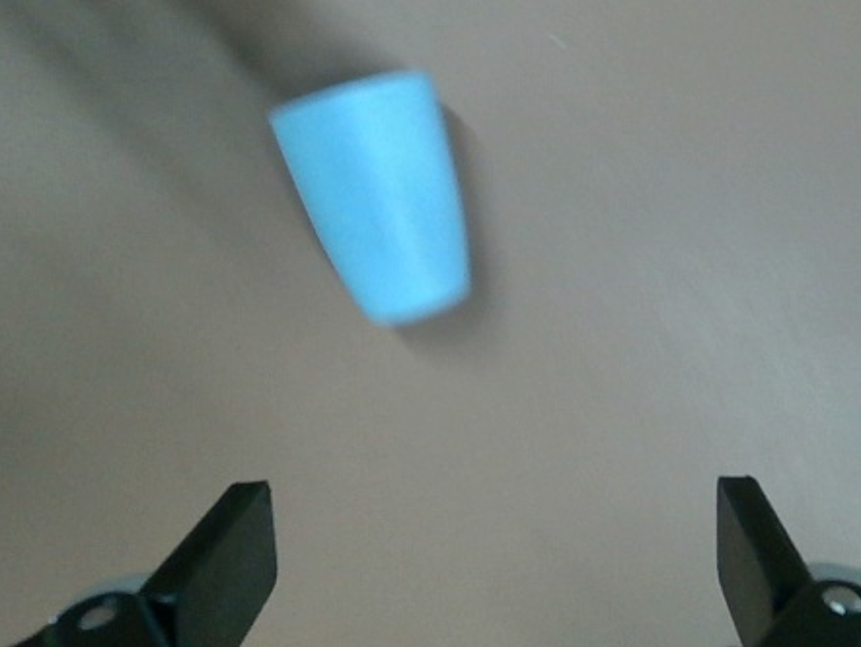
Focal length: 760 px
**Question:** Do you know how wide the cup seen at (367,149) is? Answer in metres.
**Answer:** Around 0.070m across.

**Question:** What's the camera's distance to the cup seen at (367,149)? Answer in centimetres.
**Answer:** 33.6cm, roughly.

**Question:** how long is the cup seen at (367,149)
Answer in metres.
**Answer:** It comes to about 0.112m.

